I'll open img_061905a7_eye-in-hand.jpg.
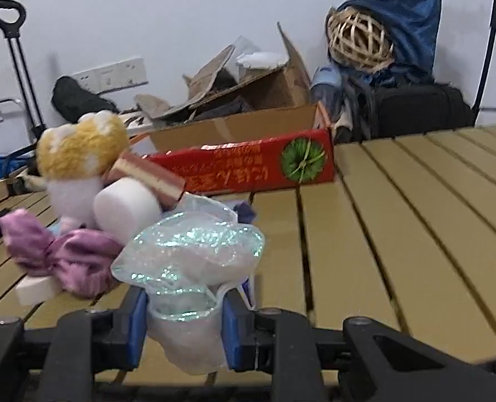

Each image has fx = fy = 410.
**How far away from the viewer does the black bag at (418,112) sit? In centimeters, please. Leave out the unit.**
85.4

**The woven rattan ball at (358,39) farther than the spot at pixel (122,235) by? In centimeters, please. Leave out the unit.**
68.1

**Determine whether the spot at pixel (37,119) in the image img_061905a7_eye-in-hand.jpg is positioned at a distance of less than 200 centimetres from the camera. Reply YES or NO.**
YES

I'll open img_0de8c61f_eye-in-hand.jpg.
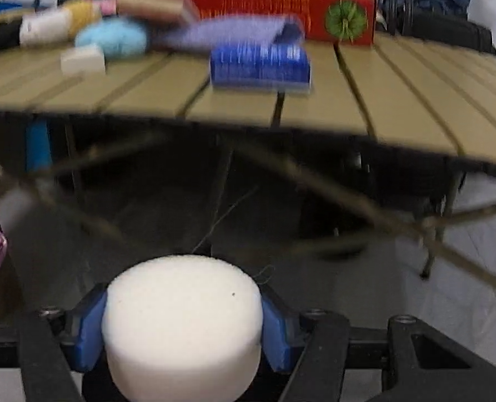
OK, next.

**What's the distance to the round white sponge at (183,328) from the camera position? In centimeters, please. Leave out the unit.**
11.0

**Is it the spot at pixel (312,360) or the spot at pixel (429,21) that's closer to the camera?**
spot at pixel (312,360)

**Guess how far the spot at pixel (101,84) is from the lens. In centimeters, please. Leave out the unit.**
31.8

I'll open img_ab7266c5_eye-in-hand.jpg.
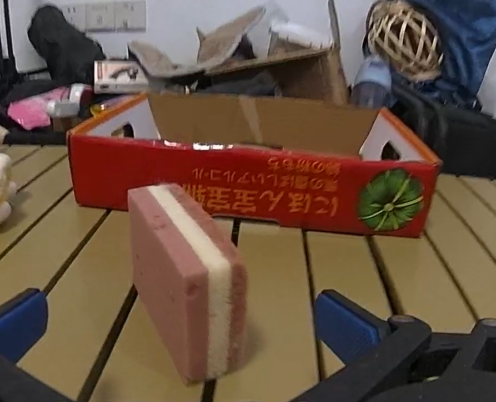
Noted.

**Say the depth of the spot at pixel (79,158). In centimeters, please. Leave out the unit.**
35.4

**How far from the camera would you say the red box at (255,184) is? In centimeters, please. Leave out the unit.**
34.8

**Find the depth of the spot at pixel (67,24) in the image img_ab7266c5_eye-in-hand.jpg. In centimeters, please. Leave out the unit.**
95.1

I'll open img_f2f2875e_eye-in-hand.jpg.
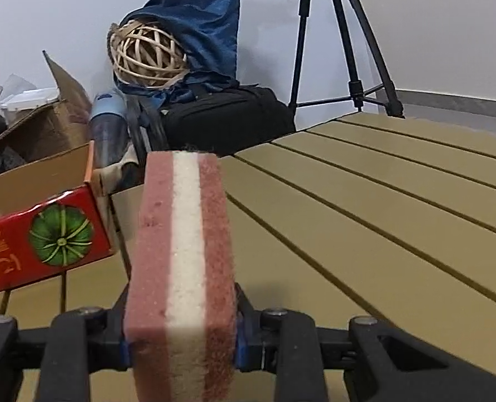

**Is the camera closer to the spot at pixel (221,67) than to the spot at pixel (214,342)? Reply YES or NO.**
NO

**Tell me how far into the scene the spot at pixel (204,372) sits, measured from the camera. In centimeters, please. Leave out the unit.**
10.5

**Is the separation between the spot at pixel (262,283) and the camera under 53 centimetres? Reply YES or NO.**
YES

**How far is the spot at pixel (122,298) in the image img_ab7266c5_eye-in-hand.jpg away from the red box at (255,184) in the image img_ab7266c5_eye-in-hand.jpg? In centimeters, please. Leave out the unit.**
14.8

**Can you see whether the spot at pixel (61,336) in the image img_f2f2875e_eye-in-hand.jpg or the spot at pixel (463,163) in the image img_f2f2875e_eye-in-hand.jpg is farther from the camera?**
spot at pixel (463,163) in the image img_f2f2875e_eye-in-hand.jpg

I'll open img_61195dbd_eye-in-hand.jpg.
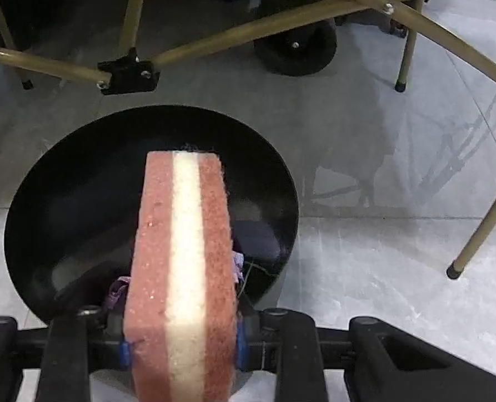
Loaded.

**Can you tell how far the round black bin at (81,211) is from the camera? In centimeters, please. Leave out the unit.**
37.4

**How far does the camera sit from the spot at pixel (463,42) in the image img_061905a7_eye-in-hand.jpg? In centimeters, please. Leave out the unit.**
116.0

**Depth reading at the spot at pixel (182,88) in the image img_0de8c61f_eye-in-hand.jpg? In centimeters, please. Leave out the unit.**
30.4

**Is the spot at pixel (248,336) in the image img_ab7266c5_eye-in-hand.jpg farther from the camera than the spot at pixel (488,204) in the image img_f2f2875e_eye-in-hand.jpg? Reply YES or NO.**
NO

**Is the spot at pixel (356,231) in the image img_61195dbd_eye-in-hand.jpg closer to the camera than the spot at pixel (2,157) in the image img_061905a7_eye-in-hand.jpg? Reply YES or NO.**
YES

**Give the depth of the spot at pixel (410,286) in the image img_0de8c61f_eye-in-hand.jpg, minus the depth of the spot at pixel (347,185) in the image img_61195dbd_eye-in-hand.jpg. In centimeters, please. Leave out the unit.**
19.9

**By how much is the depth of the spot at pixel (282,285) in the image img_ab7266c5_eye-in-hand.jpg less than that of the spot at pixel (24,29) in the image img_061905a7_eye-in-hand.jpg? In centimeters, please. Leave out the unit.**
94.0

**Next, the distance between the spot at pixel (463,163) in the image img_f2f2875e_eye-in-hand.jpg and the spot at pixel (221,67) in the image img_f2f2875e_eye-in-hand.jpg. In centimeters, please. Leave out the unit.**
67.9

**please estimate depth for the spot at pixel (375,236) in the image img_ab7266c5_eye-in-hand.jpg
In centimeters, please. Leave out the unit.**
35.9

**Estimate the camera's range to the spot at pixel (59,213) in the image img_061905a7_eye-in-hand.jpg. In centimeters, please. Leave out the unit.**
37.3

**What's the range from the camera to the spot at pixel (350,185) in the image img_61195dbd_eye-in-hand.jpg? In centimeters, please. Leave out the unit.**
65.9

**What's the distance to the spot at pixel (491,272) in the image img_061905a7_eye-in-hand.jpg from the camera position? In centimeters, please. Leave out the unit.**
27.3

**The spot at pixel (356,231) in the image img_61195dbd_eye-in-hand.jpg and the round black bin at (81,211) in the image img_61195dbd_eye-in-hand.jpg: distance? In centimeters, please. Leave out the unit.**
40.0

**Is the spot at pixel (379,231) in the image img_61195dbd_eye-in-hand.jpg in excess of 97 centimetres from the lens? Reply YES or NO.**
NO

